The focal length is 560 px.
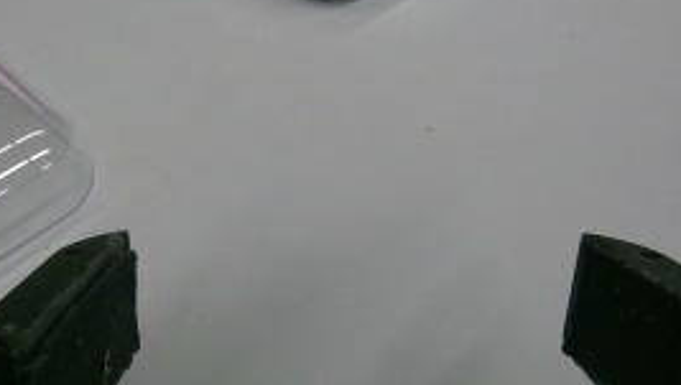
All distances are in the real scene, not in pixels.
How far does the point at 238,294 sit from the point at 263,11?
0.517 ft

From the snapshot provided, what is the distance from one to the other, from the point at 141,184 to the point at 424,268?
10.8 centimetres

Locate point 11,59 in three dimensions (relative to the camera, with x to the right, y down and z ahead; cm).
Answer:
(-15.0, -6.1, 24.6)

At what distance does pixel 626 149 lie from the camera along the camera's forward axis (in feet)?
0.739

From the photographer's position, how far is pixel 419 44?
0.263m

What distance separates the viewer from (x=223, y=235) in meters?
0.190

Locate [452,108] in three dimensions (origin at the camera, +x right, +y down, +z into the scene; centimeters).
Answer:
(4.6, -3.5, 23.6)

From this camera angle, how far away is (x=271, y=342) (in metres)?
0.166

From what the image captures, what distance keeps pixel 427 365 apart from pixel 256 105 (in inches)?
5.01

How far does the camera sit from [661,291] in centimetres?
7.9

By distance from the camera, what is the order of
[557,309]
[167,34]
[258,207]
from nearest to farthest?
1. [557,309]
2. [258,207]
3. [167,34]

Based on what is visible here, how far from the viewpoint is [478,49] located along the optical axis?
0.262m

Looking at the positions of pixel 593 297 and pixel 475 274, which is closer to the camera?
pixel 593 297

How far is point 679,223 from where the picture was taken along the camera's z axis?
20.3 cm

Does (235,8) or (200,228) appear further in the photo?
(235,8)

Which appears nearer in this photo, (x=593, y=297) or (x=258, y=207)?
(x=593, y=297)

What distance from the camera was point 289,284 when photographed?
0.179m

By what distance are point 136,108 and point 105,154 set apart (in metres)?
0.027

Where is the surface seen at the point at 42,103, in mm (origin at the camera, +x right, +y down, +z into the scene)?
(-124, -37, 224)

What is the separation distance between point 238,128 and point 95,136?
0.190 feet

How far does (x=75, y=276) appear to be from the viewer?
0.075m

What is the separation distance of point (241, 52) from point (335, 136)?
0.068 m

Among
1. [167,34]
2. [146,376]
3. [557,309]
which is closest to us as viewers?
[146,376]
